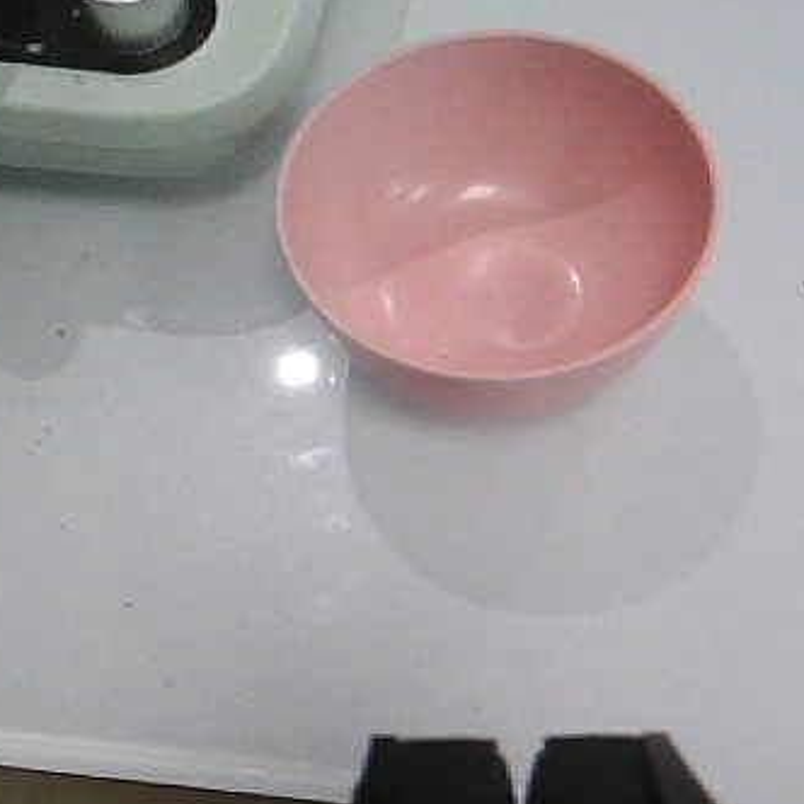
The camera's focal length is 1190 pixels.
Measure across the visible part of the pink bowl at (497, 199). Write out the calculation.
True size ~ 13.2 cm
Opposite edges: (279, 207), (715, 207)
Size in the image = 715 - 279 = 436 px
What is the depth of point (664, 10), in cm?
47.7
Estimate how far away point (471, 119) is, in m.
0.390
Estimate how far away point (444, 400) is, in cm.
35.1
